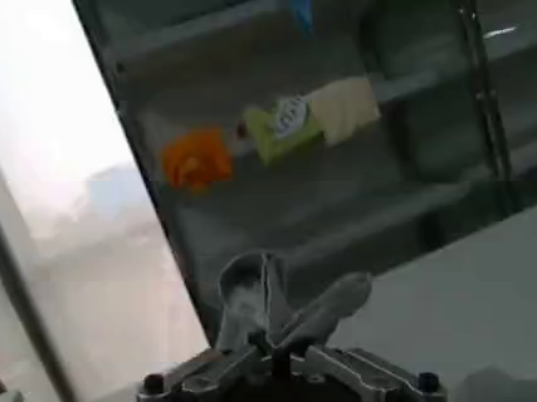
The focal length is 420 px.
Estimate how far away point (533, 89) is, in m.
1.72
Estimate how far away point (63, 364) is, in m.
1.76
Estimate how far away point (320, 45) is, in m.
1.56
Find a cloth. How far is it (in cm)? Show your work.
Pixel: (345, 108)
Opposite edges: (333, 83), (357, 130)
Size in pixels = sqrt((357 - 333)^2 + (130 - 83)^2) = 53 px
True size: about 15.2 cm
Distance from the camera = focal length * true size / size in pixels = 420 * 15.2 / 53 = 120.5 cm
